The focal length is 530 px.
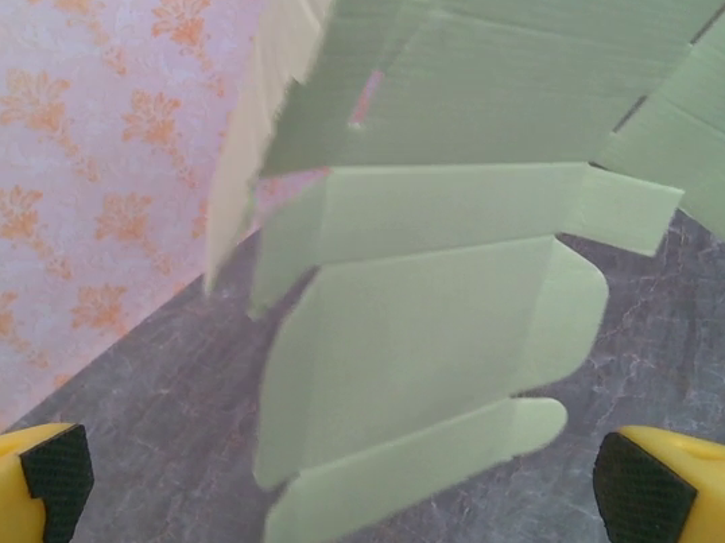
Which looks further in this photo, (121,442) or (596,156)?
(121,442)

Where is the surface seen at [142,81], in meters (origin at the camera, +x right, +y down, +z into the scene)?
(-0.193, -0.167, 0.449)

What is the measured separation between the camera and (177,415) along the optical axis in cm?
43.6

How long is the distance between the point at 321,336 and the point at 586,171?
0.494 feet

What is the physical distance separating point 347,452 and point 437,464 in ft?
0.246

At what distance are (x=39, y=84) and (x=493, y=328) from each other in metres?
0.389

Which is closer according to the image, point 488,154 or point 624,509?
point 624,509

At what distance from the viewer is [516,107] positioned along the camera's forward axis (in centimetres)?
20.0

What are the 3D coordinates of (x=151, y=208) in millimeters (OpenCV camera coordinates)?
(-204, -61, 501)

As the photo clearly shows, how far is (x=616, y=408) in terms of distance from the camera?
34.0 centimetres

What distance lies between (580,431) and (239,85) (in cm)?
41.7

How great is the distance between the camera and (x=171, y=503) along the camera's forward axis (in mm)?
383

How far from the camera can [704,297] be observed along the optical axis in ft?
1.224

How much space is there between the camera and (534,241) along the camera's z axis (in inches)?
10.25

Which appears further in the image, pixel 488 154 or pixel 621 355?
pixel 621 355

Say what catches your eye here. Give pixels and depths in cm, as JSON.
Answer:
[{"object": "paper box", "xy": [439, 320], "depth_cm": 24.6}]

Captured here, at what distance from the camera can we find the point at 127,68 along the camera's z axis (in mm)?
437

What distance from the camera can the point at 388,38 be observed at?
150 mm
